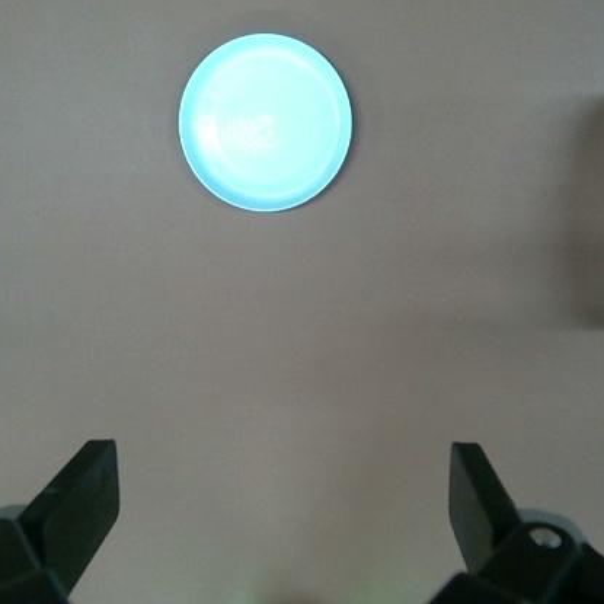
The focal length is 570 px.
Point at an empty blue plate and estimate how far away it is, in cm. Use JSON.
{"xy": [267, 122], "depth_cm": 60.8}
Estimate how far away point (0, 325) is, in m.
0.66
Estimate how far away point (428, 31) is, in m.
0.59
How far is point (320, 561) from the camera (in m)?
0.69
